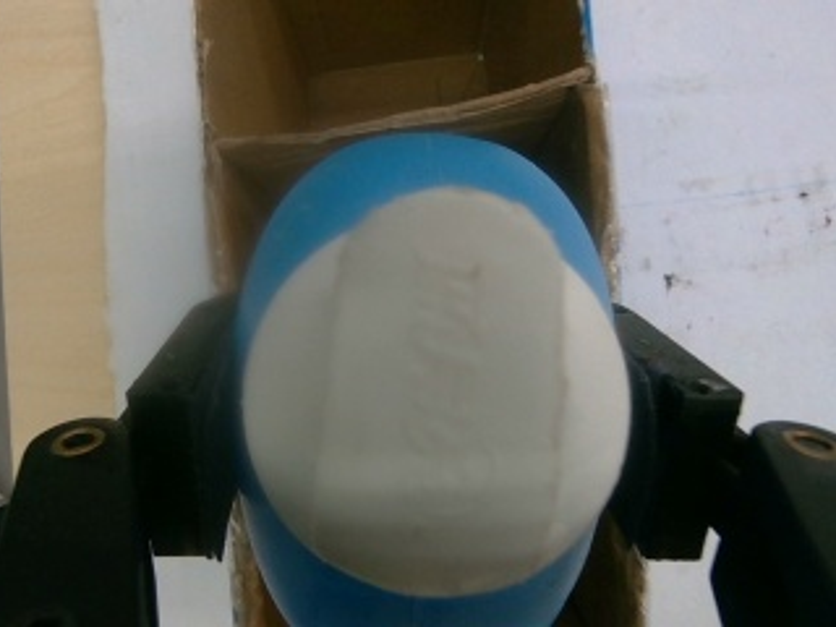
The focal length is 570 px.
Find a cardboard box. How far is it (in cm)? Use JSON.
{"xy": [327, 71], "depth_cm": 30.3}
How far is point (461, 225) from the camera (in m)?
0.068
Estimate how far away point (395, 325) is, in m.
0.065
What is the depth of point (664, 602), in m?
0.277
